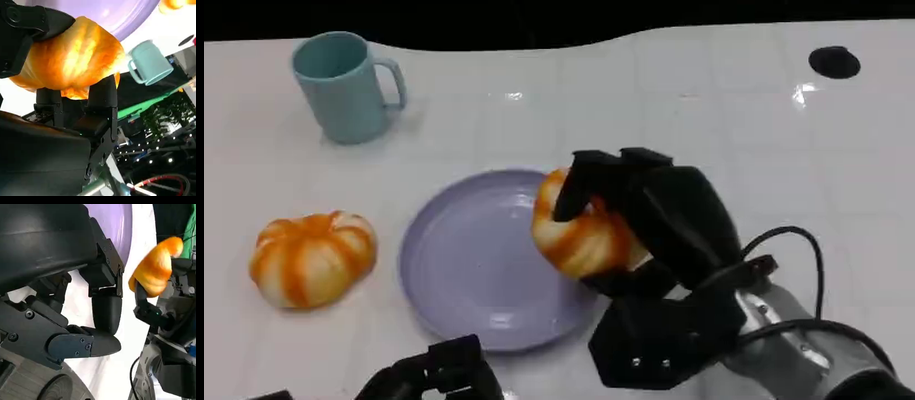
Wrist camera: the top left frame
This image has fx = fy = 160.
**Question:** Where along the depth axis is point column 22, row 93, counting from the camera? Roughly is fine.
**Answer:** 36 cm

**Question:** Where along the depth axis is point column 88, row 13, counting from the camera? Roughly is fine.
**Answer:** 23 cm

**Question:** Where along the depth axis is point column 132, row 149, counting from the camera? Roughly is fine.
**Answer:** 454 cm

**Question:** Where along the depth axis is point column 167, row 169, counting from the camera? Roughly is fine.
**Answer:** 429 cm

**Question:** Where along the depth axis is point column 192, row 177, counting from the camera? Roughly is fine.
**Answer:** 375 cm

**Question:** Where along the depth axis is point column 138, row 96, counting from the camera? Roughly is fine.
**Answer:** 93 cm

